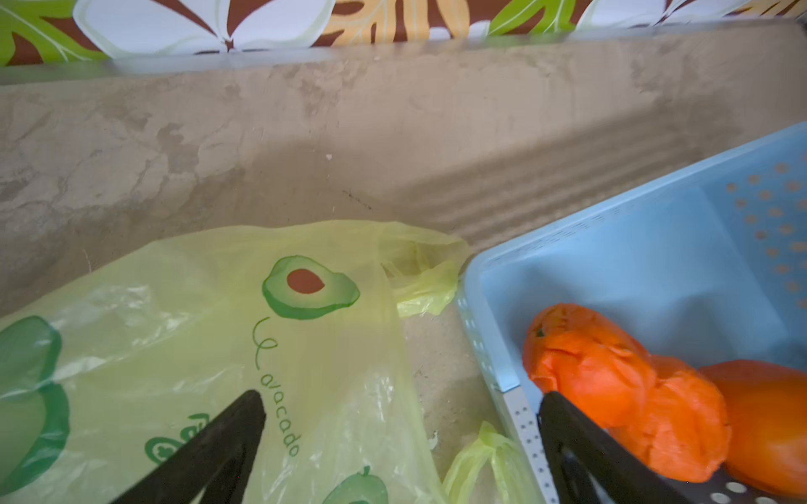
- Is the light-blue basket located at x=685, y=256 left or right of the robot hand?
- Right.
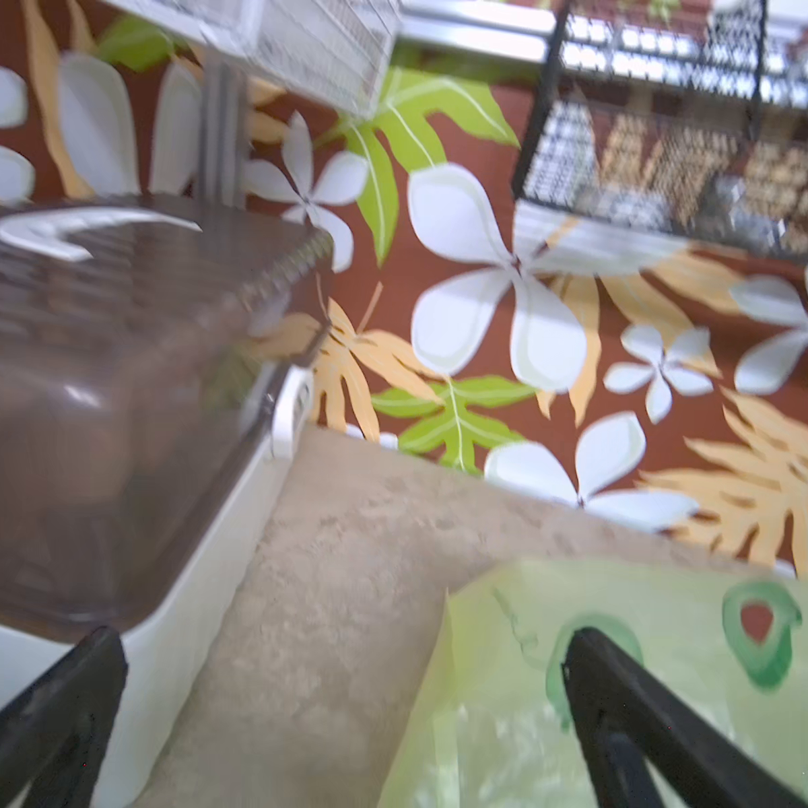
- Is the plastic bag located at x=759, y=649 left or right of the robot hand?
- Right.
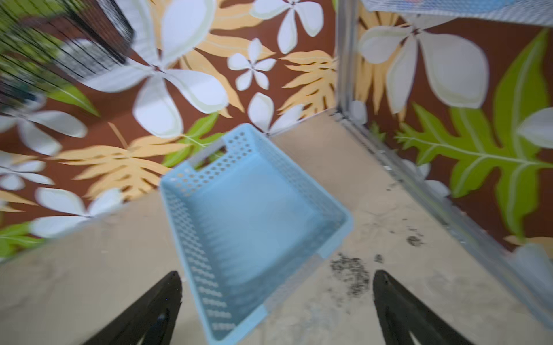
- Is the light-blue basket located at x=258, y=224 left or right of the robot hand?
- Left.
